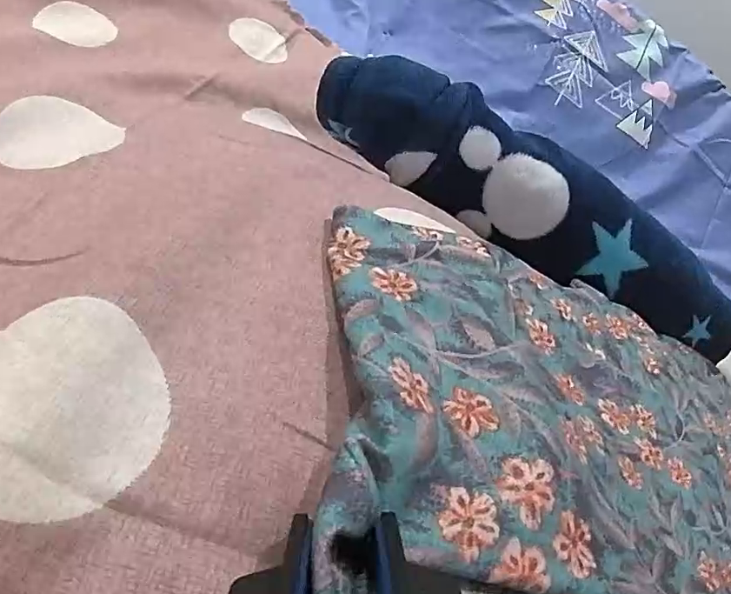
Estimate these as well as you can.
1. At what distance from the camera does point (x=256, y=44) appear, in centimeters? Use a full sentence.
Relative to the camera, point (x=256, y=44) sits at a depth of 47.8 cm.
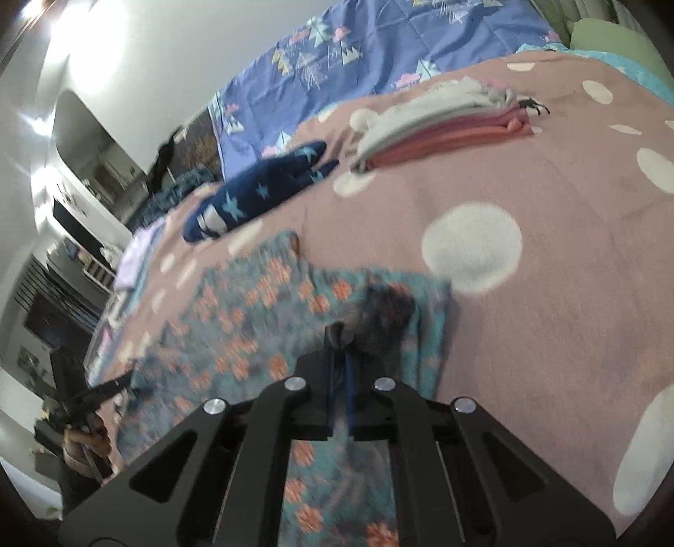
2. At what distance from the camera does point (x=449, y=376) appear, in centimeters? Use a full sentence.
Relative to the camera, point (x=449, y=376) sits at a depth of 11.4 cm.
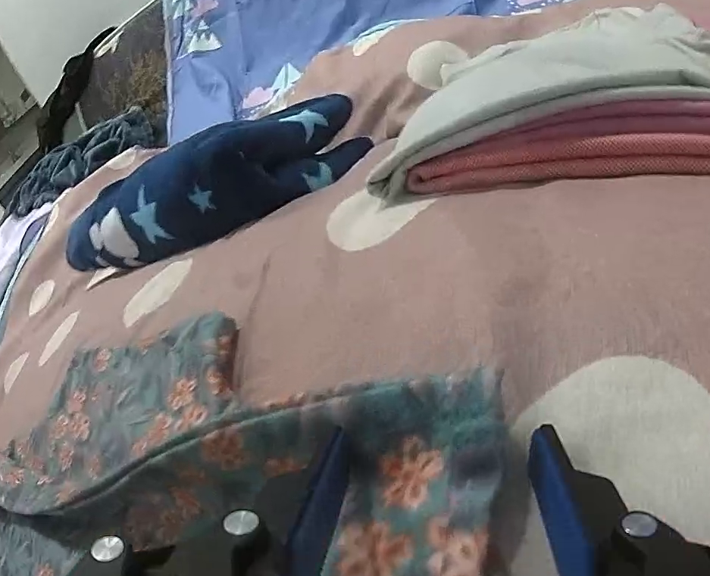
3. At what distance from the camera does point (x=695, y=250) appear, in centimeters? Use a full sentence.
Relative to the camera, point (x=695, y=250) sits at a depth of 12.5 cm.
